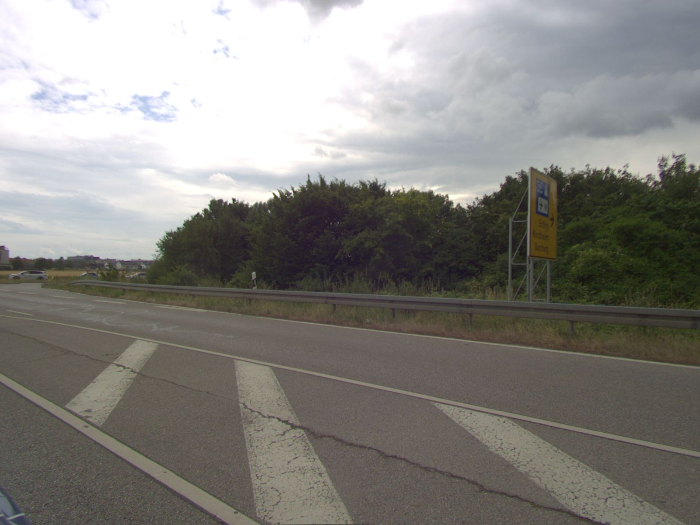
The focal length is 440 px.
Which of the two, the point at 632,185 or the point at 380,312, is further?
the point at 632,185

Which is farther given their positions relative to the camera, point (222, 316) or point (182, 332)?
point (222, 316)

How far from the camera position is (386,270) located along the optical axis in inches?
842

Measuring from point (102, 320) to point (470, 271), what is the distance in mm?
14513

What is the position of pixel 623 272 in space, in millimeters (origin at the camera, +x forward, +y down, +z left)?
(15625, 338, -9407)

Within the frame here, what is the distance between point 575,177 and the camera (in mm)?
21140

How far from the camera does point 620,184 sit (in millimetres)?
20205

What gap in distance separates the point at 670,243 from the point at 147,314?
716 inches

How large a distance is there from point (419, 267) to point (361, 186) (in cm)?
933

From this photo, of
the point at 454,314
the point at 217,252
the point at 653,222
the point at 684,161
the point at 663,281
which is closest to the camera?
the point at 454,314

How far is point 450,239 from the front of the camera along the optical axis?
20797 millimetres

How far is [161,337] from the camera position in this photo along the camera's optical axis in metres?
9.23

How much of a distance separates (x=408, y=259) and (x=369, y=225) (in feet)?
11.8

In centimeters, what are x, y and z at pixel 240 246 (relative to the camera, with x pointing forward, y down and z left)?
(3441, -128, 877)

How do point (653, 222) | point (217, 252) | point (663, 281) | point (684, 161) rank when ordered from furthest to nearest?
1. point (217, 252)
2. point (684, 161)
3. point (653, 222)
4. point (663, 281)

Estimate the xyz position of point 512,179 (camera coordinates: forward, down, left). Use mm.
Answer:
(22628, -4082, -8201)

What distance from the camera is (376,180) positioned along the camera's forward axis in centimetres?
2762

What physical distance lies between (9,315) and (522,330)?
1554 centimetres

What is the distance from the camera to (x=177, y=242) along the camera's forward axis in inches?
1249

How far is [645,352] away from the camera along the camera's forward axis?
7223 millimetres

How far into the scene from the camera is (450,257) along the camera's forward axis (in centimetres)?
2031

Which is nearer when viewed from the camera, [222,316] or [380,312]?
[380,312]

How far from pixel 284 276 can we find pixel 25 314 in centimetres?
1114
